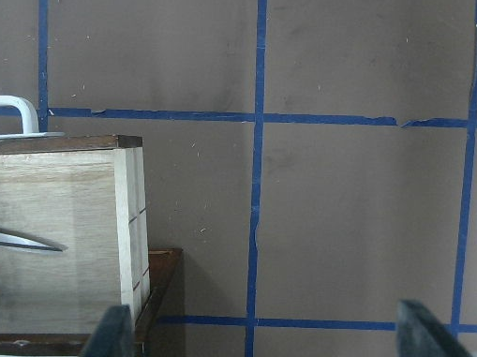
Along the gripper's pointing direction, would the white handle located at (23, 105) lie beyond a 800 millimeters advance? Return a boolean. false
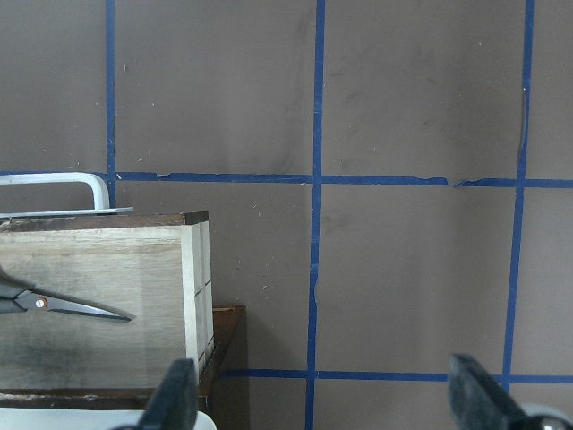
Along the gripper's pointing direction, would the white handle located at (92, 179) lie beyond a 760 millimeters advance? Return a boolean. false
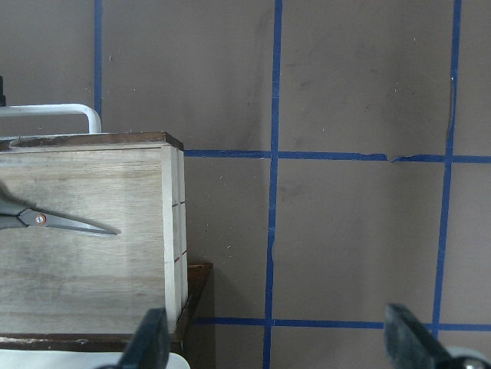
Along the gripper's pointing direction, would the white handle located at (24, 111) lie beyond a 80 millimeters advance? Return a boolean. true
